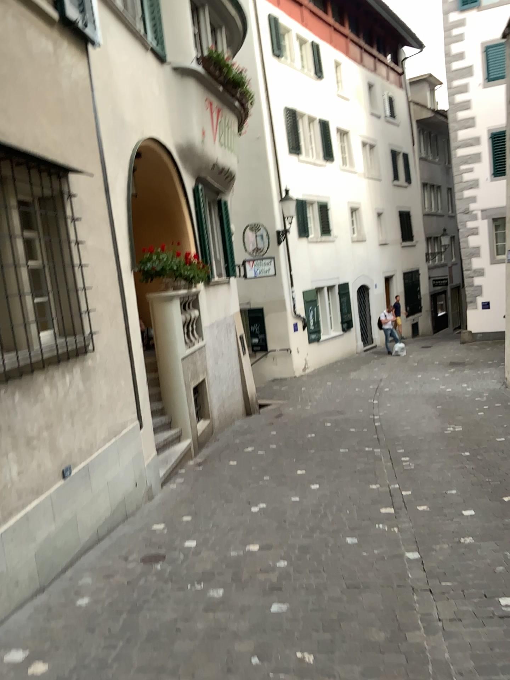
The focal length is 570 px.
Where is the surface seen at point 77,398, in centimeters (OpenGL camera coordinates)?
(-140, -47, -446)

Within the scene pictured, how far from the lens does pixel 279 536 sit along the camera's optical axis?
4391 millimetres

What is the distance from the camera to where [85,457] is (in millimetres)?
4484

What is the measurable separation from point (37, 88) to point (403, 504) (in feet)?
14.7

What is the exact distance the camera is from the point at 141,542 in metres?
4.52

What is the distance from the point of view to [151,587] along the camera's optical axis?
3.67m

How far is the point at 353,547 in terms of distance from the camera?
409cm

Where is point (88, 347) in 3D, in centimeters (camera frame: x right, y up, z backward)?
(-139, -8, -470)

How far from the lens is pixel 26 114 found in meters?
4.14

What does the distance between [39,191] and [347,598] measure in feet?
11.4

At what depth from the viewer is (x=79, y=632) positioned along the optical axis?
3.14 metres

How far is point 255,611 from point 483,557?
1571 mm

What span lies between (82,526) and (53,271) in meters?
1.95

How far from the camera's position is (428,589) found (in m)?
3.36

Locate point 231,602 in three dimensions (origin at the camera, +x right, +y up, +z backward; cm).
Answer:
(-15, -157, -336)

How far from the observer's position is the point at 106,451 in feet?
16.0
